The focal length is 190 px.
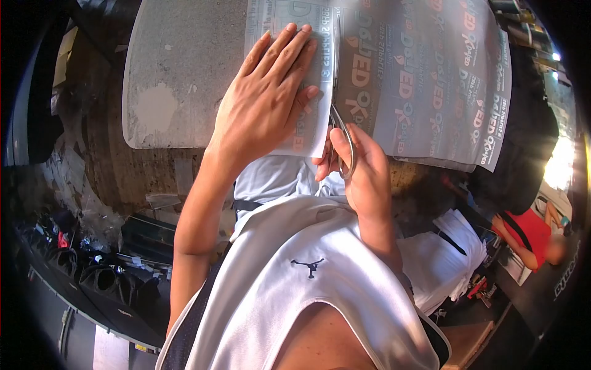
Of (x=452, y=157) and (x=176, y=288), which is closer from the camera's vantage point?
(x=176, y=288)

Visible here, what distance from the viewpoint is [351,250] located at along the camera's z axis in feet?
1.028

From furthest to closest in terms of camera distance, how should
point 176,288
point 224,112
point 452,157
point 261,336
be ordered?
point 452,157
point 176,288
point 224,112
point 261,336

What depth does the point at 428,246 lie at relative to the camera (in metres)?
0.767

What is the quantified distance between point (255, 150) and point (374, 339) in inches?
10.71

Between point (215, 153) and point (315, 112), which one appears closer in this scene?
point (215, 153)

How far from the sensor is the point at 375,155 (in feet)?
0.720

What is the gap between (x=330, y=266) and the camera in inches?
10.70

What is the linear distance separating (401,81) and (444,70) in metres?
0.146

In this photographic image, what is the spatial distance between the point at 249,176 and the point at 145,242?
104.2 cm

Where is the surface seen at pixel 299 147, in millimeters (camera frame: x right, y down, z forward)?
(4, -45, 259)

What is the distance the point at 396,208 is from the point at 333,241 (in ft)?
4.335

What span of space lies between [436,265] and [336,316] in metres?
0.785

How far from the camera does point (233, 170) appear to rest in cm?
22.1

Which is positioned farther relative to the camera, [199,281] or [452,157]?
[452,157]

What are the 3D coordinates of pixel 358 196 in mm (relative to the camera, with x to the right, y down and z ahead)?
(76, 19, 225)

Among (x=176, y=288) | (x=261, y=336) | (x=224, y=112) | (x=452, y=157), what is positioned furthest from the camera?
(x=452, y=157)

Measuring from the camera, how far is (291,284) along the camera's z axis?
0.225 meters

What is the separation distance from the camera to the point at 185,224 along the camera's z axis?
270mm

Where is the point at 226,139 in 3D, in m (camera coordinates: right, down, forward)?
(-0.081, -0.047, 0.207)

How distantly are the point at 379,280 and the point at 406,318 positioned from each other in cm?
7.9

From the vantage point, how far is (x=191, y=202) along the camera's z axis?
0.254m

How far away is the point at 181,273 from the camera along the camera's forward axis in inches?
10.06
